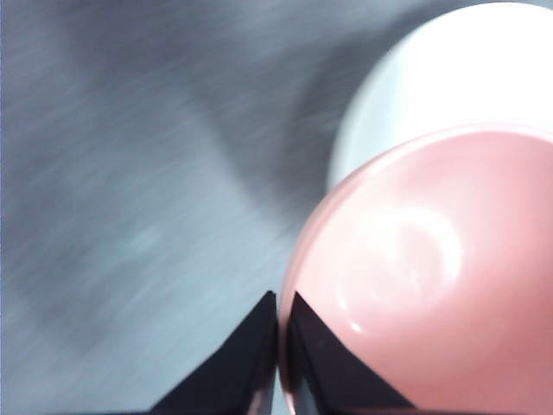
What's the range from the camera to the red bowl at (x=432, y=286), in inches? about 6.2 in
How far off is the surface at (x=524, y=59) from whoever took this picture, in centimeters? about 24.1 cm
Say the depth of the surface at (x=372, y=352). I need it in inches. about 5.9 in
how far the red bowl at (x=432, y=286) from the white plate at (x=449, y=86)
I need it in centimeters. about 13.8 cm
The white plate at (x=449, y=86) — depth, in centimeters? about 23.8 cm
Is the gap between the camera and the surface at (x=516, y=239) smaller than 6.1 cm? no
